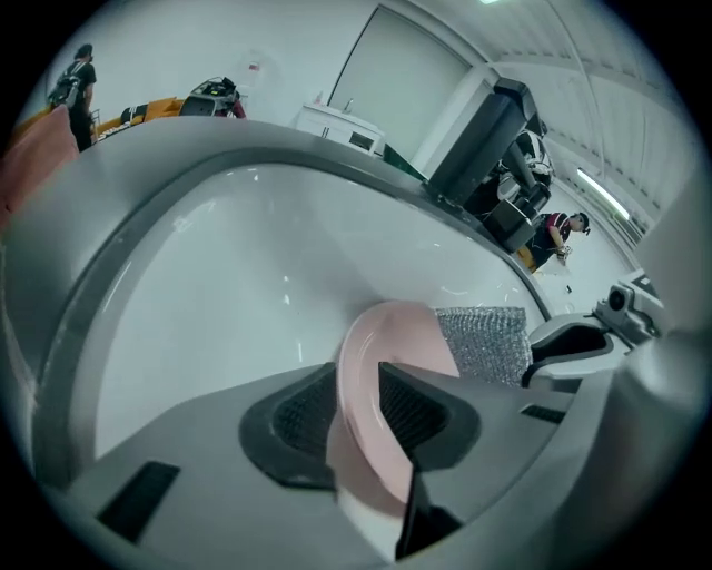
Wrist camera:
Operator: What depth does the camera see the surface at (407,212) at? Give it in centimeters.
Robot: roughly 15.4 cm
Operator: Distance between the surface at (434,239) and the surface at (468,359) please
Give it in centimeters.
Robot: roughly 13.0 cm
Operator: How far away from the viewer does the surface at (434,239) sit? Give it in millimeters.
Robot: roughly 180 mm
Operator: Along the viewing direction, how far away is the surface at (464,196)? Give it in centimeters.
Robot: roughly 17.2 cm
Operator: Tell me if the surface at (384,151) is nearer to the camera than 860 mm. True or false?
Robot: false
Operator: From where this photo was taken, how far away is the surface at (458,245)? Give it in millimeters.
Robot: roughly 193 mm
